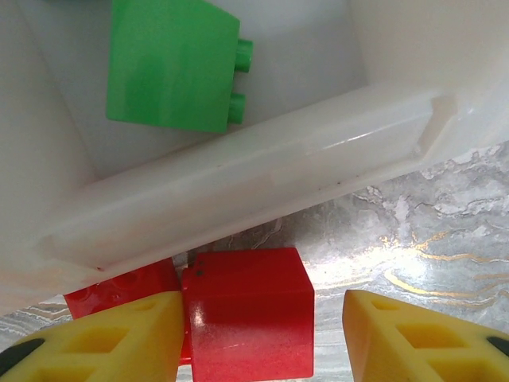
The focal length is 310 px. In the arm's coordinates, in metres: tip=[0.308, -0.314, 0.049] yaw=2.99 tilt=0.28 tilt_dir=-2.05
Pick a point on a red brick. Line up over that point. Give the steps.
Red brick: at (248, 314)
Going straight down, the gripper lands at: (262, 308)
Gap right in the picture ≈ -0.004 m
Gap up in the picture ≈ -0.002 m
Picture right, in the arm's axes = (cos(yaw), sin(yaw)) = (cos(2.99), sin(2.99)) = (-0.989, 0.151)
Picture up, in the arm's axes = (-sin(yaw), cos(yaw)) = (-0.151, -0.989)
Move = gap right · picture right + gap up · picture up = -0.004 · (-0.989, 0.151) + (-0.002) · (-0.151, -0.989) = (0.004, 0.001) m
New position = tip + move = (0.308, -0.314) + (0.004, 0.001) = (0.312, -0.313) m
Distance to move = √(0.004² + 0.001²) = 0.004 m
Lined up to begin with (within 0.02 m)? 0.004 < 0.02, so yes
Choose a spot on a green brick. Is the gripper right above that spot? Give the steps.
Green brick: at (171, 64)
Going straight down, the gripper lands at: (262, 308)
Gap right in the picture ≈ -0.022 m
Gap up in the picture ≈ 0.069 m
Picture right, in the arm's axes = (cos(yaw), sin(yaw)) = (cos(2.99), sin(2.99)) = (-0.989, 0.151)
Picture up, in the arm's axes = (-sin(yaw), cos(yaw)) = (-0.151, -0.989)
Move = gap right · picture right + gap up · picture up = -0.022 · (-0.989, 0.151) + 0.069 · (-0.151, -0.989) = (0.011, -0.072) m
New position = tip + move = (0.308, -0.314) + (0.011, -0.072) = (0.319, -0.386) m
Distance to move = √(0.011² + (-0.072)²) = 0.073 m
Lined up (within 0.02 m)? 0.073 ≥ 0.02, so no
